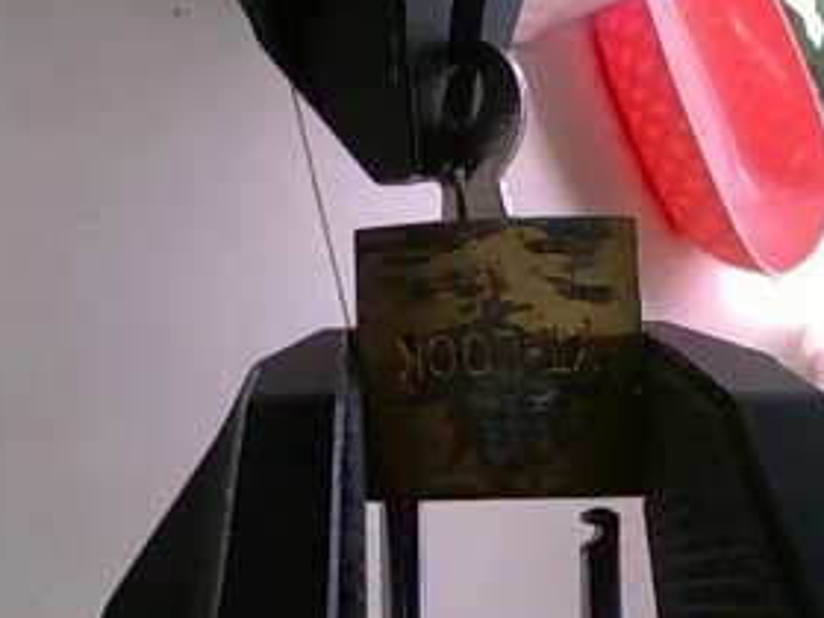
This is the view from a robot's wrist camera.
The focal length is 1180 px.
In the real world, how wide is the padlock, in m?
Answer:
0.022 m
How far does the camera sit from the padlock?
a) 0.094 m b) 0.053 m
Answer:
a)
